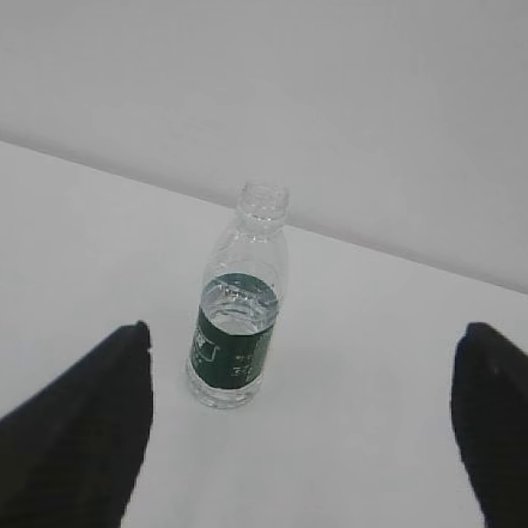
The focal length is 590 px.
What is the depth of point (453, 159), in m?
0.598
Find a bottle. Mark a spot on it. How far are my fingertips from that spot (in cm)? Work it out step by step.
Where the fingertips would meet: pixel (300, 344), depth ≈ 12.1 cm
Bottle: pixel (246, 272), depth ≈ 38.1 cm
Ahead = object depth − fingertip depth = 38.1 − 12.1 = 26.0 cm
Right of the fingertips ≈ -3.8 cm
Down from the fingertips ≈ 0.8 cm
Straight-line distance = √(ahead² + right² + down²) = √(26.0² + (-3.8)² + 0.8²) = 26.3 cm
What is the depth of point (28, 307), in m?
0.469
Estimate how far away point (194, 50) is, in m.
0.577
